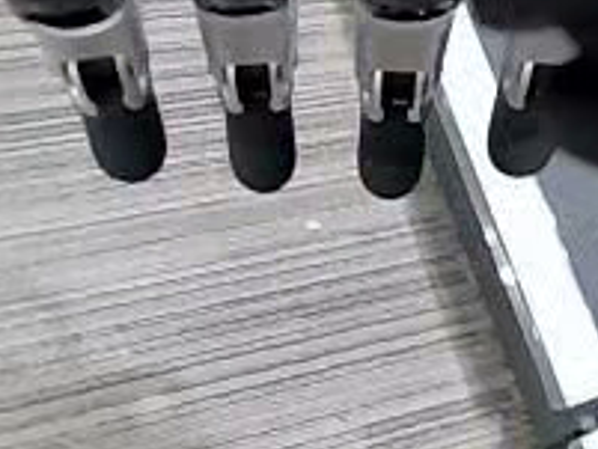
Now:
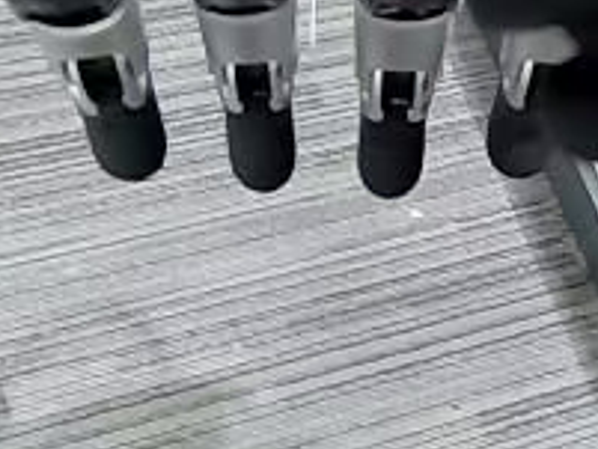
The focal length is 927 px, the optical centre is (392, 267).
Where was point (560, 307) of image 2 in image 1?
[449, 324]
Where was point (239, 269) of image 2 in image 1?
[131, 273]
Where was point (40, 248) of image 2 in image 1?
out of view
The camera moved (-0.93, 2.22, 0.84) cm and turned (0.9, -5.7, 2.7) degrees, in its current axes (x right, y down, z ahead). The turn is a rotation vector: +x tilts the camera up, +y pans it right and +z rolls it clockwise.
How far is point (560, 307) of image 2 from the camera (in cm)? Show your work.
Match in image 1: (449, 324)
Lens distortion: small
Without the rotation = (449, 324) rotated by (-0.9, 5.7, -2.7) degrees = (546, 334)
Parallax in y = 334 − 307 = 27 px
Pixels from centre = 334 − 267 = 67 px
Depth = (focal length × move down − pixels from centre × move ahead) ÷ parallax = (927 × 2.22 − 67 × 0.84) ÷ 27 = (2057.94 − 56.28) ÷ 27 = 2001.66 ÷ 27 = 74.1 cm
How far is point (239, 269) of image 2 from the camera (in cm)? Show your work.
Match in image 1: (131, 273)
Lens distortion: small
Without the rotation = (131, 273) rotated by (-0.9, 5.7, -2.7) degrees = (229, 297)
Parallax in y = 297 − 269 = 28 px
Pixels from centre = 297 − 267 = 30 px
Depth = (focal length × move down − pixels from centre × move ahead) ÷ parallax = (927 × 2.22 − 30 × 0.84) ÷ 28 = (2057.94 − 25.2) ÷ 28 = 2032.74 ÷ 28 = 72.6 cm
